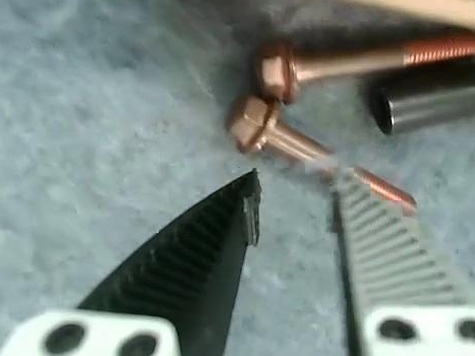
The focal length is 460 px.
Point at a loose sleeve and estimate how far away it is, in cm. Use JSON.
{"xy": [432, 96], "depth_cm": 15.0}
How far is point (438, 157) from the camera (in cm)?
17.0
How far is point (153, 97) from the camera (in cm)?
14.8
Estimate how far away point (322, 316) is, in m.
0.178
